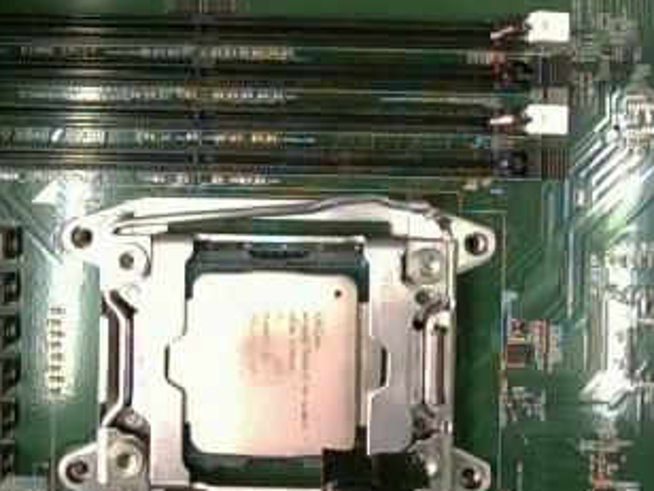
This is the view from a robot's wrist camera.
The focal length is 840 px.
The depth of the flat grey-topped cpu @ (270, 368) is 197 mm.
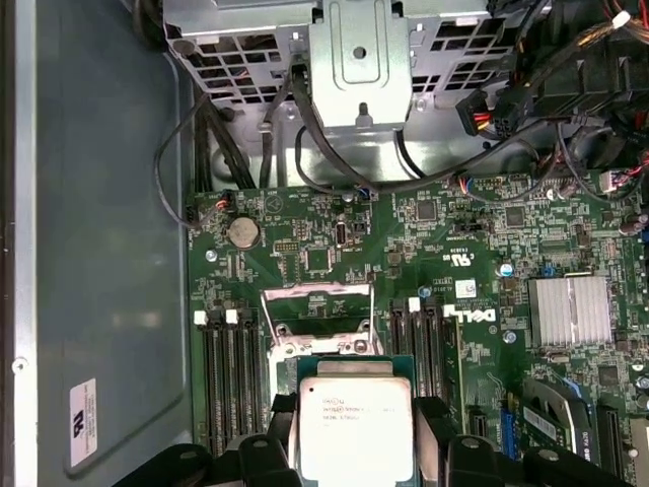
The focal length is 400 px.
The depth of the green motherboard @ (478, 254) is 265 mm.
